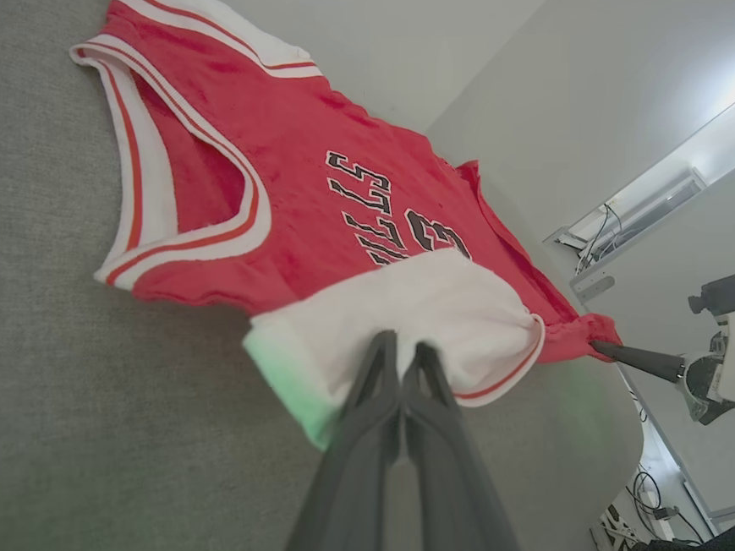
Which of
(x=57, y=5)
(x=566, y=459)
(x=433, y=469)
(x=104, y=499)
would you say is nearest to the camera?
(x=433, y=469)

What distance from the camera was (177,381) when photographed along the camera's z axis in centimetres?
17.0

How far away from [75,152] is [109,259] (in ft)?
0.203

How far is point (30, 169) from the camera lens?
0.177 meters

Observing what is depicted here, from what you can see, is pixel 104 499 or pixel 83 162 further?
pixel 83 162

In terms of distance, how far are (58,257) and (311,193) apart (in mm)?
138

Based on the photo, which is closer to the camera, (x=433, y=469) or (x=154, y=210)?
(x=433, y=469)

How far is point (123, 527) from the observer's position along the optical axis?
14.1 centimetres

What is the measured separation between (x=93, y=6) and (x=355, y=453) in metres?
0.329

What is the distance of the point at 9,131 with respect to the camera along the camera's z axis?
0.180 metres

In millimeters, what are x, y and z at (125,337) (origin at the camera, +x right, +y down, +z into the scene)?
(-92, 24, 166)

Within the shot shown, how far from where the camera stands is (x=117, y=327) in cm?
16.6

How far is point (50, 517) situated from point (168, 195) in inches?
5.13

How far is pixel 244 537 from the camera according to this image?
6.37 inches

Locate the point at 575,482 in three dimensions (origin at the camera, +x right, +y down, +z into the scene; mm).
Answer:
(168, 169, 323)

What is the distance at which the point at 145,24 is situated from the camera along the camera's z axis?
10.26 inches

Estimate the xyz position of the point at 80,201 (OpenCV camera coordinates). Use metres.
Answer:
(-0.120, -0.031, 0.182)

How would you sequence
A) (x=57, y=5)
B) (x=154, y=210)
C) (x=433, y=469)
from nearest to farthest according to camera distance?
(x=433, y=469)
(x=154, y=210)
(x=57, y=5)

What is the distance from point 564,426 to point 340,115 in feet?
1.115

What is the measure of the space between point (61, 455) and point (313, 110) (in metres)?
0.286

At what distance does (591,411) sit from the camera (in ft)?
1.320

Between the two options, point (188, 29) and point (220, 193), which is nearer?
point (220, 193)

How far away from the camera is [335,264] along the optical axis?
23.6 centimetres
